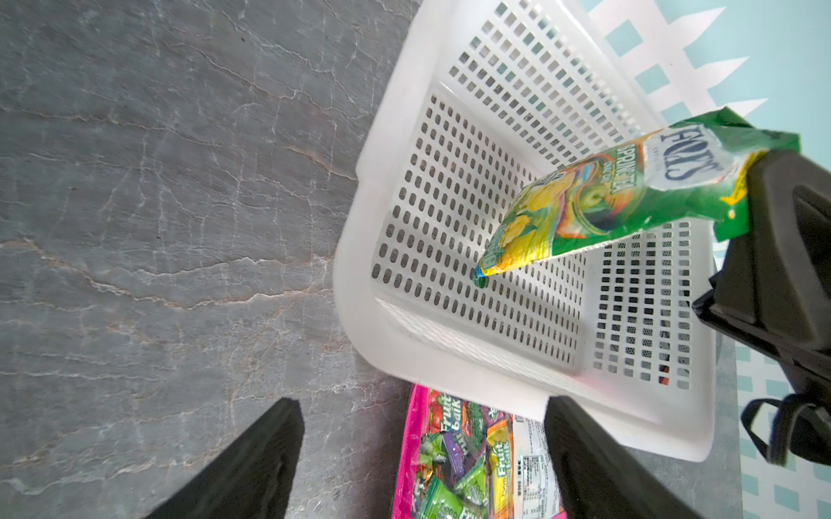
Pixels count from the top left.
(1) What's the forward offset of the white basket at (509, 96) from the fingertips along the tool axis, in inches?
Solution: 9.2
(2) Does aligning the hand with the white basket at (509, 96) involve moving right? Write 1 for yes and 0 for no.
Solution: 1
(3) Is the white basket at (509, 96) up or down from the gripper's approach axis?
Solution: up
